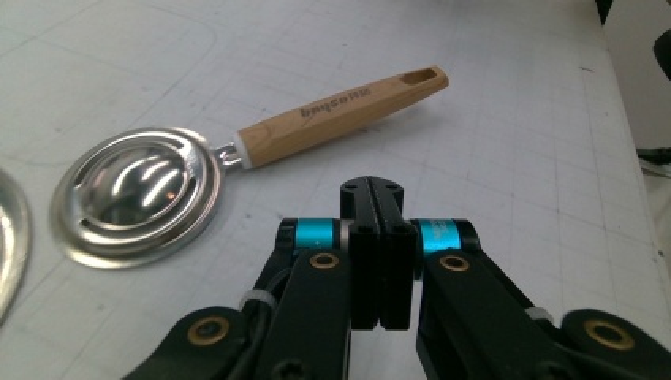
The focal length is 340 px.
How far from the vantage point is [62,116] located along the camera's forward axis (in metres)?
0.179

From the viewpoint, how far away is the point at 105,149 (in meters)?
0.164

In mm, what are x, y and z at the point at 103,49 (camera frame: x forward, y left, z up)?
(215, 146, 88)

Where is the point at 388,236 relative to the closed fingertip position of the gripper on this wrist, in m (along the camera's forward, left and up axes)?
(-0.040, -0.002, -0.002)

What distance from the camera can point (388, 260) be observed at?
7.4 cm

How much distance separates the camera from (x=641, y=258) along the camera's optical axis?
167mm

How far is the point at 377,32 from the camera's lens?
0.262 metres

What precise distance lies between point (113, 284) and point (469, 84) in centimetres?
23.3

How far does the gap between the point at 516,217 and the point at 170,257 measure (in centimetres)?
16.3

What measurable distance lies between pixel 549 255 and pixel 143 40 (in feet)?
0.887

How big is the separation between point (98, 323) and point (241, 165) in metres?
0.087

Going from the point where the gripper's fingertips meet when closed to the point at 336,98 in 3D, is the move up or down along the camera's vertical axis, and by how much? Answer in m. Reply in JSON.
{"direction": "up", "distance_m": 0.054}

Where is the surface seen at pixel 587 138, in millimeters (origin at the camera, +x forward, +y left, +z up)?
(216, -160, 33)

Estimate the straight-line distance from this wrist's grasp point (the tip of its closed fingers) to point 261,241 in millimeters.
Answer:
58

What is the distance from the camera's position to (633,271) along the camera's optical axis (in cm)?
16.2

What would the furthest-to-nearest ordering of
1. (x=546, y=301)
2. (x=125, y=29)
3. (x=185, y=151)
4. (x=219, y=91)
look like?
(x=125, y=29), (x=219, y=91), (x=185, y=151), (x=546, y=301)

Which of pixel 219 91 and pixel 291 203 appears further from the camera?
pixel 219 91

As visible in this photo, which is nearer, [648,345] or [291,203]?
[648,345]

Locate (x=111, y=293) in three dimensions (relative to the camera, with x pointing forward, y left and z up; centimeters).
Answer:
(13.0, 8.6, -4.0)

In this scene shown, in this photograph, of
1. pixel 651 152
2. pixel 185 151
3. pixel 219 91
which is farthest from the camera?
pixel 651 152

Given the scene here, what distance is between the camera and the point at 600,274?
0.522 feet

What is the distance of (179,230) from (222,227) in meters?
0.017

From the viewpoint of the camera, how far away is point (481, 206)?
0.175m

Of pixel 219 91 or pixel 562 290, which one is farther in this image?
pixel 219 91

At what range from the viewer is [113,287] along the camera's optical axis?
132mm

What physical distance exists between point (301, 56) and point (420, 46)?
9.1cm

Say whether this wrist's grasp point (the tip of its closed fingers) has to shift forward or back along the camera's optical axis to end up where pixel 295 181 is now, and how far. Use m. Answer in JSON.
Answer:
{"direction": "forward", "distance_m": 0.058}
